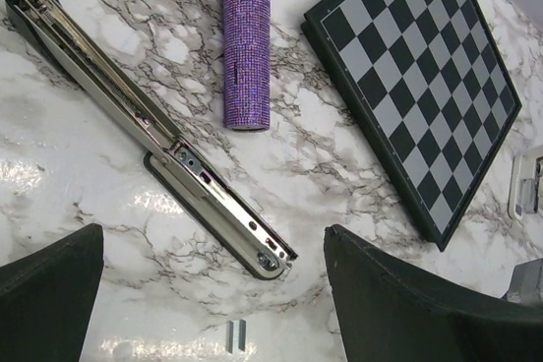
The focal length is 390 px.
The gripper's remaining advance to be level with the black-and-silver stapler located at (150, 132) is 12.2 cm.
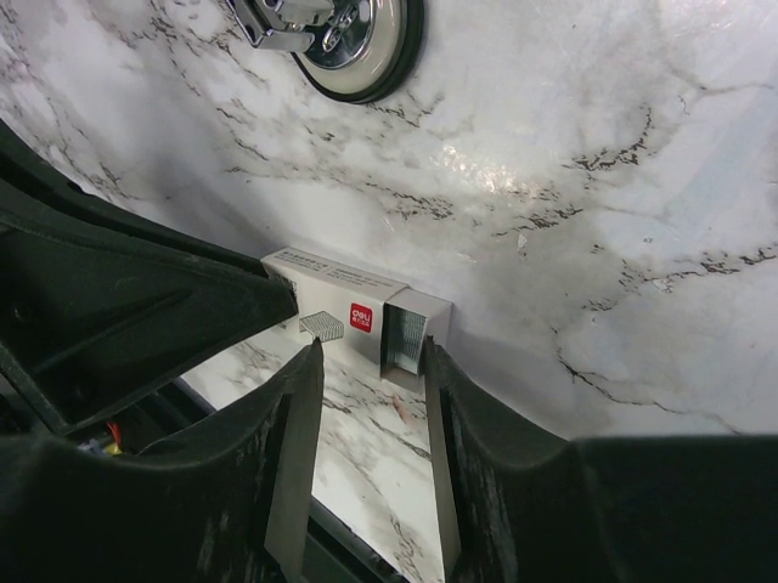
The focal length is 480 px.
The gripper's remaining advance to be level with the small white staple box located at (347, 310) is 1.5 cm.
